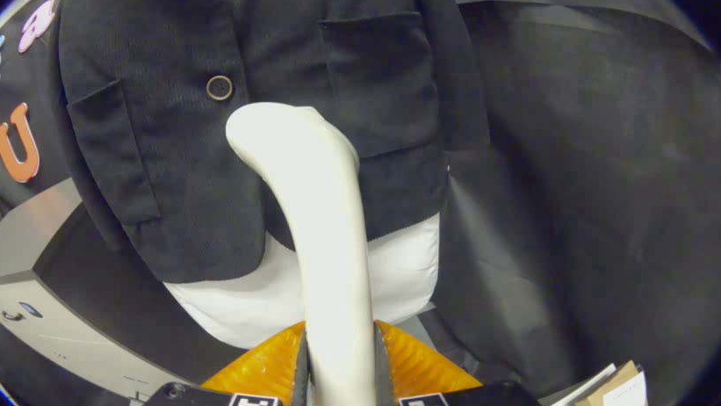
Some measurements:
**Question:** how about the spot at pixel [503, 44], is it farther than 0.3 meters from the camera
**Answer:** Yes

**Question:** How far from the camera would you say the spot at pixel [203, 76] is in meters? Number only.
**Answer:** 0.164

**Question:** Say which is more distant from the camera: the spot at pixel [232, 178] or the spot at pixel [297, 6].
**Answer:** spot at pixel [232, 178]

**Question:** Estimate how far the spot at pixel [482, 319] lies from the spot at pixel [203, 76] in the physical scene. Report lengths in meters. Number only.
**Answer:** 0.970

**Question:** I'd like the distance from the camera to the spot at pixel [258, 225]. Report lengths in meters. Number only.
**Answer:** 0.224

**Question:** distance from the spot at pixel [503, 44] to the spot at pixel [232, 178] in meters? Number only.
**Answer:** 0.472

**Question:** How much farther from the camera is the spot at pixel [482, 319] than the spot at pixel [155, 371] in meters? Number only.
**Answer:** 0.538

